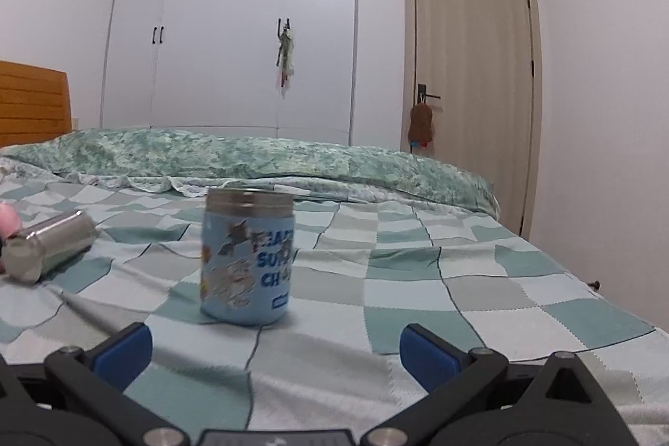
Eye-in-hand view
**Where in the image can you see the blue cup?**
(246, 263)

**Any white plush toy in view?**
No.

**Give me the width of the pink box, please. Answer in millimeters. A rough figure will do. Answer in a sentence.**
I don't see a pink box.

